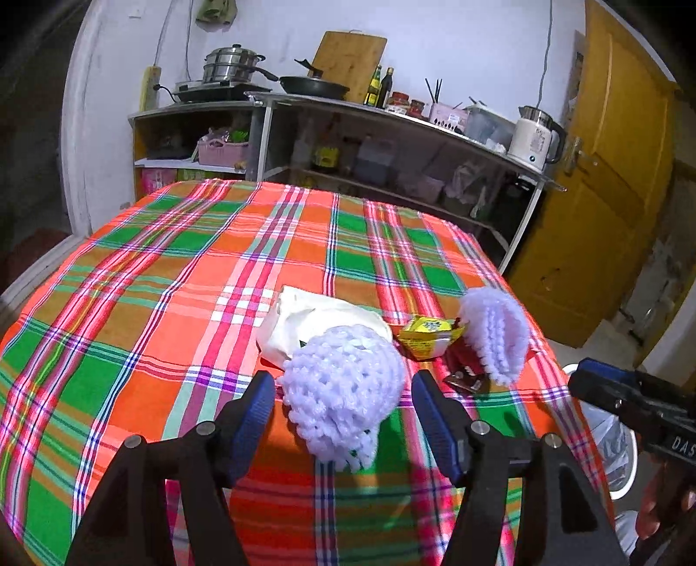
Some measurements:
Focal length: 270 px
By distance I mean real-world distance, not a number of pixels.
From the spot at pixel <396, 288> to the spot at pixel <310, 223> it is 15.0 cm.
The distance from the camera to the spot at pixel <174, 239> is 25.4 cm.
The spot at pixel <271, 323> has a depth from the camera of 15.4 cm.
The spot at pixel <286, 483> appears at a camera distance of 11.1 cm.
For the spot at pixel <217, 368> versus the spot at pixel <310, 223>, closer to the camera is the spot at pixel <217, 368>.
